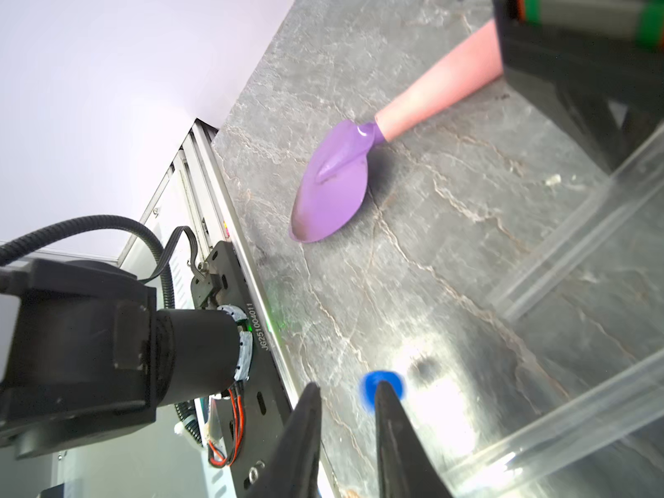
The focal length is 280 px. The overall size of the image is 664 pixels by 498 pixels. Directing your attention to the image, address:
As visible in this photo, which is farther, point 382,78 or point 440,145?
point 382,78

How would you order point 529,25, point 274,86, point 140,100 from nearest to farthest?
point 529,25 < point 274,86 < point 140,100

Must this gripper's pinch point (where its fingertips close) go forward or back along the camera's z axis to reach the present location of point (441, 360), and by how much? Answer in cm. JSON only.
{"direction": "forward", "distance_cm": 4.8}

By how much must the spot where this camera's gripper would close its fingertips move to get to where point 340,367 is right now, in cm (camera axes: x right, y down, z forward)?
(0.0, 2.3, 8.8)

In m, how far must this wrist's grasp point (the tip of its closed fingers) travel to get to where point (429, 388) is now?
0.071

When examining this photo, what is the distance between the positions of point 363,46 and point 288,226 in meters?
0.151

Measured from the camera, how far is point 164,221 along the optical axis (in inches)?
16.38

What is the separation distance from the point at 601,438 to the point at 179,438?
333 millimetres

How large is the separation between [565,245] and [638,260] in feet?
0.076

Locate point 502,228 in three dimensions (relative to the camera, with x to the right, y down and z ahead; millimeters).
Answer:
(86, -10, 137)

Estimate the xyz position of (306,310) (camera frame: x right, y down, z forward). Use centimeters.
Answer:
(-1.8, 4.3, 21.2)

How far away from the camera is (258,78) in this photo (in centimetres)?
32.2

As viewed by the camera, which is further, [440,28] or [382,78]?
[382,78]

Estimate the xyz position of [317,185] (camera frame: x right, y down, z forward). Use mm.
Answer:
(-10, -43, 200)

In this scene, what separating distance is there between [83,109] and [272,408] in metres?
0.401

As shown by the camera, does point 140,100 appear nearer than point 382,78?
No

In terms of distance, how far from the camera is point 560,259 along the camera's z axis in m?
0.120

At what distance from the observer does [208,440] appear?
234mm

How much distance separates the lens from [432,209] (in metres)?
0.162

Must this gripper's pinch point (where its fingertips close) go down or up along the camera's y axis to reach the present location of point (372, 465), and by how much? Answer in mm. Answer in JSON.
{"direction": "down", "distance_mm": 66}

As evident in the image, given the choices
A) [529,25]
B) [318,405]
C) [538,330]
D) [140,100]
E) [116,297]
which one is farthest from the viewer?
[140,100]

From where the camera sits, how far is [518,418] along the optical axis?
0.394 feet

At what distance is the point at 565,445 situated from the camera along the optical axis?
0.358ft

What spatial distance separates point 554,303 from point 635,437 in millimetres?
48

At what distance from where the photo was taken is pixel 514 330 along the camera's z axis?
12.6 centimetres

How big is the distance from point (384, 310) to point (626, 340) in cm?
10.6

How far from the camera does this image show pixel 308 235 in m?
0.210
